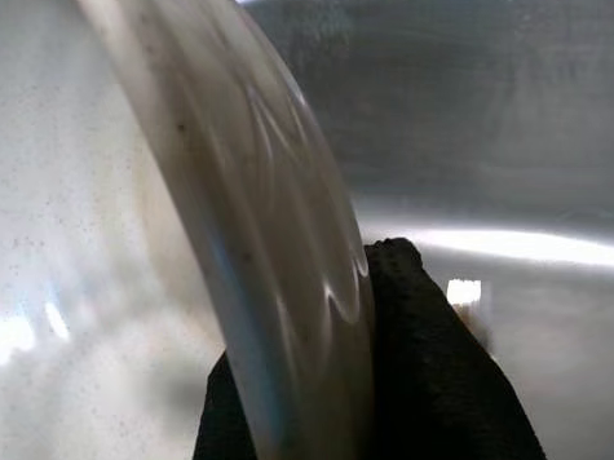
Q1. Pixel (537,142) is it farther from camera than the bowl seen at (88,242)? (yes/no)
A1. Yes

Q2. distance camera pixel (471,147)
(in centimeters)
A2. Approx. 29.2 cm

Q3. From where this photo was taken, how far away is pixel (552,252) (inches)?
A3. Approx. 12.5 in

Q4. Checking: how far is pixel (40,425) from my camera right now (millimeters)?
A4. Approx. 159 mm

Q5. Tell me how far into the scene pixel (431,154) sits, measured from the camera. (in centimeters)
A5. Approx. 30.0 cm

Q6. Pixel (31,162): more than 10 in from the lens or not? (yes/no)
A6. No

